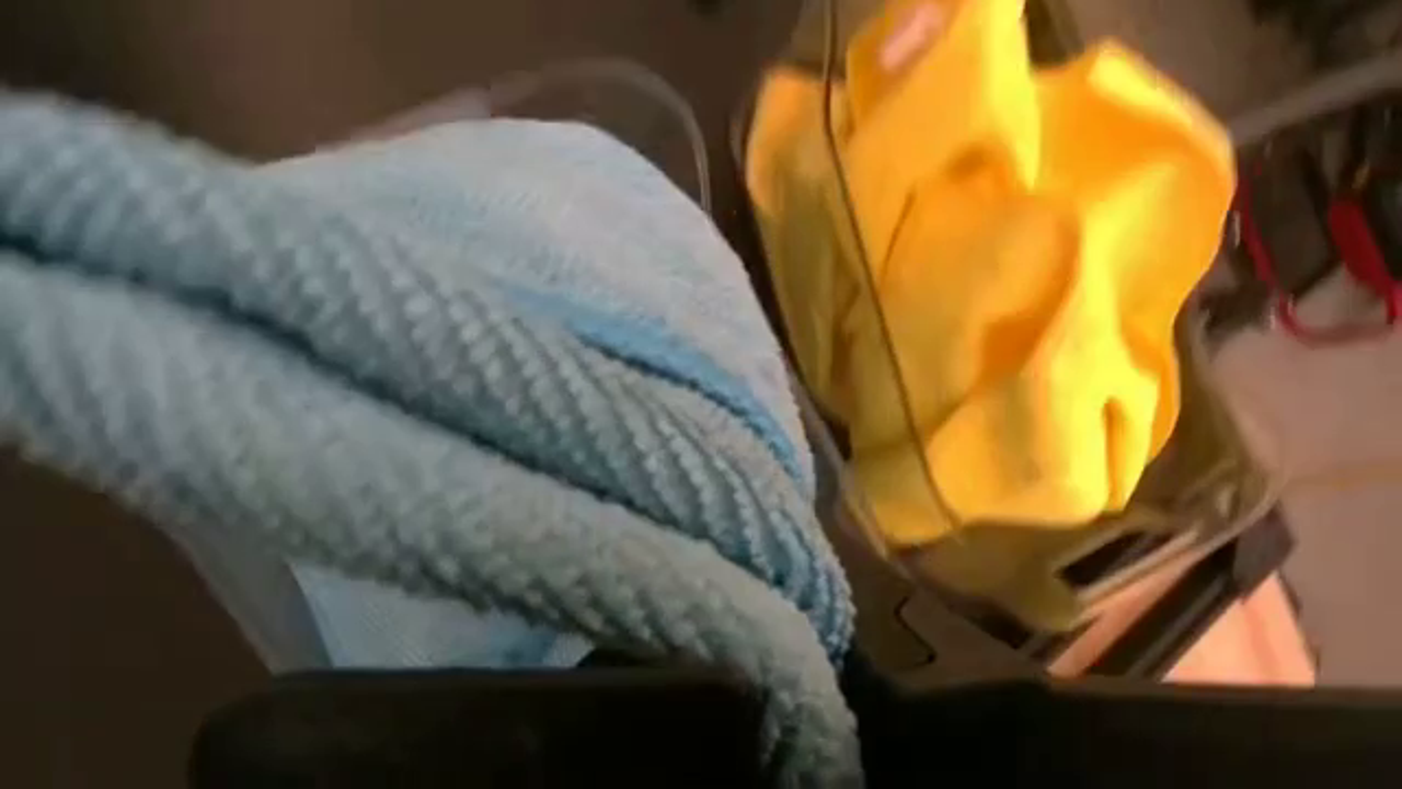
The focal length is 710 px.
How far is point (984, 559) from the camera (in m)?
0.31
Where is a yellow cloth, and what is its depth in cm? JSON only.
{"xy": [1015, 215], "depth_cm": 21.4}
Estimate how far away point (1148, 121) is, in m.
0.28
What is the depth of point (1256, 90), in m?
1.76
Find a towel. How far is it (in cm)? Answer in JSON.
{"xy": [397, 353], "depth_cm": 6.5}
